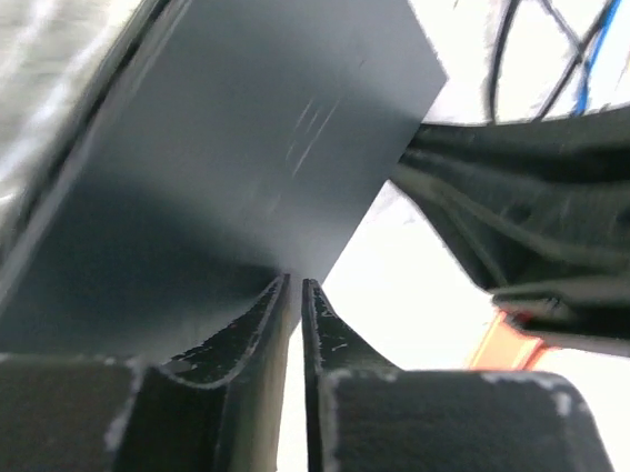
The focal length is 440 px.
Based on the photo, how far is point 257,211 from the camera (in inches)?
5.27

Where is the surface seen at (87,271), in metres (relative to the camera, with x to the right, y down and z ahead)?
(-0.056, 0.009, 0.106)

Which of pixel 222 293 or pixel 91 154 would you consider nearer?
pixel 91 154

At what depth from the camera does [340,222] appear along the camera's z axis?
0.163 m

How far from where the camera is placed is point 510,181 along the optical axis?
139 millimetres

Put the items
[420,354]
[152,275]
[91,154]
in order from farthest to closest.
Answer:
[420,354] > [152,275] > [91,154]

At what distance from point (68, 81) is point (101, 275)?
0.050 metres

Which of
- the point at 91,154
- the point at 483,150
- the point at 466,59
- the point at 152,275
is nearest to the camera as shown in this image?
the point at 91,154

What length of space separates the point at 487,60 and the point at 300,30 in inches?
6.13

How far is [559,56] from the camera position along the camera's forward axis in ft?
0.948

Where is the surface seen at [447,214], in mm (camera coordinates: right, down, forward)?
(55, -9, 181)

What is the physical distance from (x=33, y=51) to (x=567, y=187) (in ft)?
0.468

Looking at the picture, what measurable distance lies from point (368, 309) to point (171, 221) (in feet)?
0.518

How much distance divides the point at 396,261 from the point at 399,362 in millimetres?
96

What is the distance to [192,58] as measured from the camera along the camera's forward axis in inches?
3.94

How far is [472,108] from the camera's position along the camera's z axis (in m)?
0.242

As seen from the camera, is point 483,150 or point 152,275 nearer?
point 152,275

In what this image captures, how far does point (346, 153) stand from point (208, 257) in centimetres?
5.8

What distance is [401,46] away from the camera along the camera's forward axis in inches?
5.78

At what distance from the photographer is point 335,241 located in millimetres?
166

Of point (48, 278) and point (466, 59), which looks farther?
point (466, 59)

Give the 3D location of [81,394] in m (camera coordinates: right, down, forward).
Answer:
(-0.018, 0.012, 0.032)

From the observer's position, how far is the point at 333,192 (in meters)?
0.154
